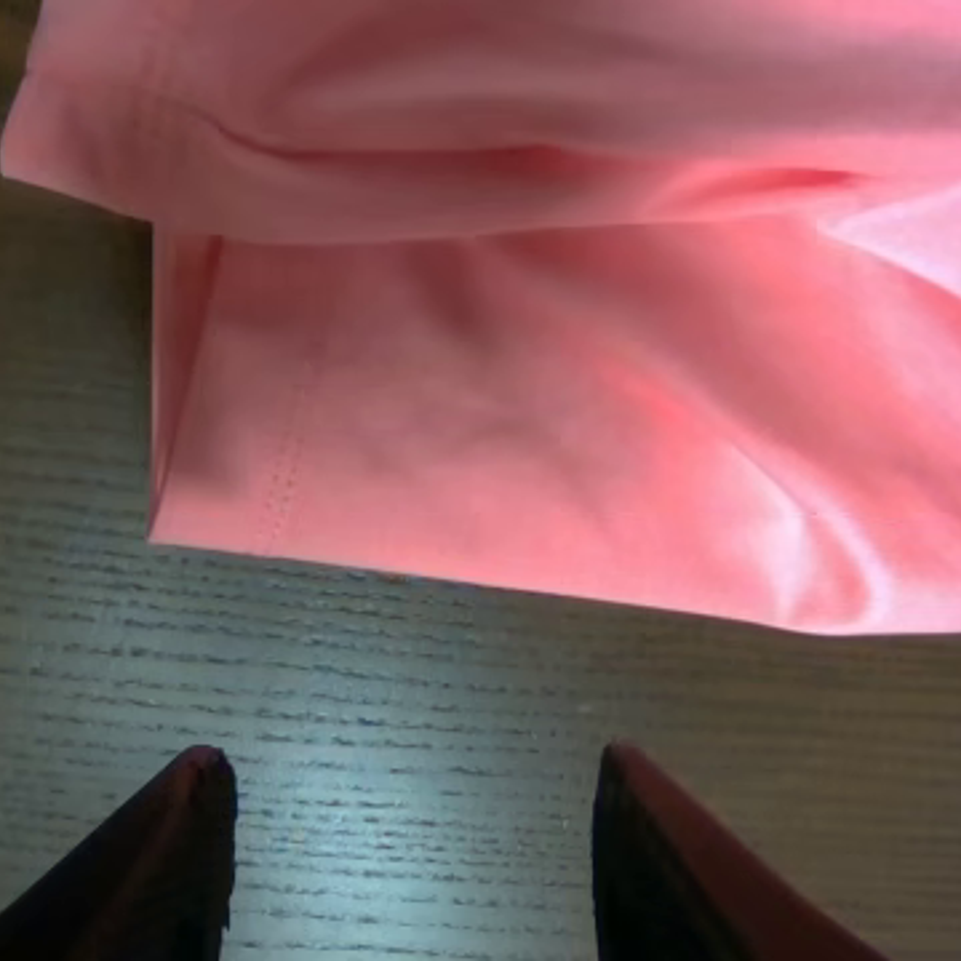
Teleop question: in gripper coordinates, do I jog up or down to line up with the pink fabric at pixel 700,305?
Up.
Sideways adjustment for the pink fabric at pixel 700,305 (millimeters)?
53 millimeters to the right.
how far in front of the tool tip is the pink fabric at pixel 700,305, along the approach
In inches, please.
3.0 inches.
